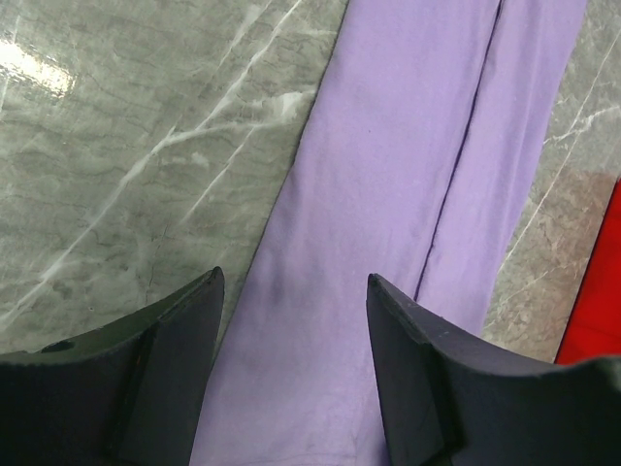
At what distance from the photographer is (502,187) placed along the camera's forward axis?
0.329 m

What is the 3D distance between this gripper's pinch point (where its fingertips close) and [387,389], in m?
0.056

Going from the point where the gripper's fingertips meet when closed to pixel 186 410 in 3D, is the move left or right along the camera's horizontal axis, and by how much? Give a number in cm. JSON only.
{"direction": "left", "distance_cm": 2.9}

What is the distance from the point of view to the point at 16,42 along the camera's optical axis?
0.131 meters

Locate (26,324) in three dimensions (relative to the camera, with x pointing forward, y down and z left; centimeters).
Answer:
(14.8, 3.5, 11.1)

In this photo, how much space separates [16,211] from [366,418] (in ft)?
0.830

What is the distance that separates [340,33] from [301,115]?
0.167 ft

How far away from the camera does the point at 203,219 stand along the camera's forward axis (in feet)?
0.596

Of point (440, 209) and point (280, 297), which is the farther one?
point (440, 209)

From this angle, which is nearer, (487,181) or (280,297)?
(280,297)

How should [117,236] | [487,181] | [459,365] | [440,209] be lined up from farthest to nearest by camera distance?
[487,181], [440,209], [117,236], [459,365]

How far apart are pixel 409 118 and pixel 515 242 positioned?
193mm

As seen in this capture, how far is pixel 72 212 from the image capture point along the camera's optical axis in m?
0.150

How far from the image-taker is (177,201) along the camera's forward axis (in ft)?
0.567

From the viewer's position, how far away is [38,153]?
0.460ft

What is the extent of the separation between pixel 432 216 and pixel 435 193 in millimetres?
16

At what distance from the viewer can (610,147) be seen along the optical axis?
0.456m

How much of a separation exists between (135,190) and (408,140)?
0.172m

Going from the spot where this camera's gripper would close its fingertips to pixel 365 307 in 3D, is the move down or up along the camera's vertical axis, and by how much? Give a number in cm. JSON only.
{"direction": "down", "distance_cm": 3.1}

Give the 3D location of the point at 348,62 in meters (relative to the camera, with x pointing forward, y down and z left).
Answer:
(0.212, -0.097, -0.022)

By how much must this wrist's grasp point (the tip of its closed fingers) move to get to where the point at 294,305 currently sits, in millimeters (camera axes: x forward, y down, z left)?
(73, 23, 3)

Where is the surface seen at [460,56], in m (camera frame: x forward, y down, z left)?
(0.266, -0.126, -0.107)

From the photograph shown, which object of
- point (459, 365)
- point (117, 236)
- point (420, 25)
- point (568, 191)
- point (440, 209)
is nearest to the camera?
point (459, 365)

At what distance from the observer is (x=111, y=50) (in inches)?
5.80

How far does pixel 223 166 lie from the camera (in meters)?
0.182

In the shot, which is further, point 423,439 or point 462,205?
point 462,205

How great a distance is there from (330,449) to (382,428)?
5.1 cm
